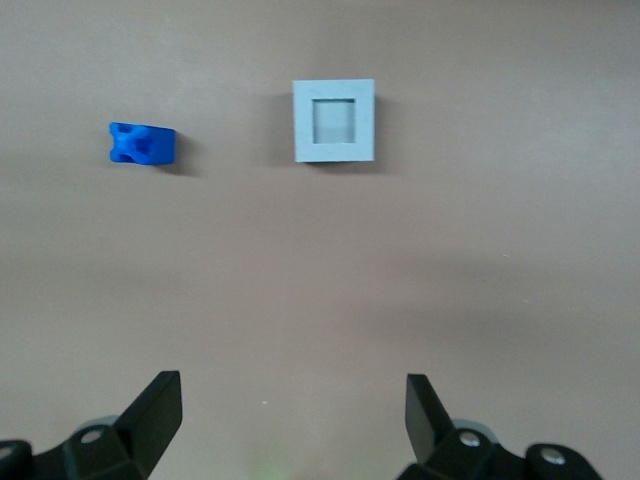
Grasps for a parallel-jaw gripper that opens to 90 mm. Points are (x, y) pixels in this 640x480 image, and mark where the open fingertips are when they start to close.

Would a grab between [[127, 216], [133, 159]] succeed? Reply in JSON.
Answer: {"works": false, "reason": "finger_hits_object"}

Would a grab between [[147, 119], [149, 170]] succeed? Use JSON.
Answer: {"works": true}

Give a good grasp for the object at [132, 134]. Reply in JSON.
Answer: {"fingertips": [[134, 109], [136, 177]]}

